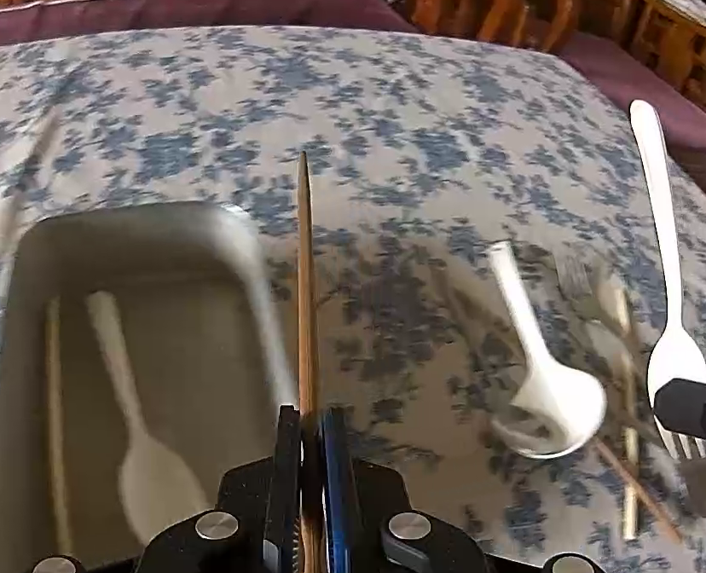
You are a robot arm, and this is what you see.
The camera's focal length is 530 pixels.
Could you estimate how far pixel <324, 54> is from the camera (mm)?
553 mm.
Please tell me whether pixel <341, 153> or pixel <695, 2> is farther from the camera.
Probably pixel <695, 2>.
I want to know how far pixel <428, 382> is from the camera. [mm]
Around 279 mm.
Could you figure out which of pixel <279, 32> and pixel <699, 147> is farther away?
It would be pixel <699, 147>.
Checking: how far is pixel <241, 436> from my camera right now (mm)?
Roughly 236 mm from the viewpoint.
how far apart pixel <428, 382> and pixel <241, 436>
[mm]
Close to 104 mm.
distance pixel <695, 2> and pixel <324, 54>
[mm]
~1632 mm
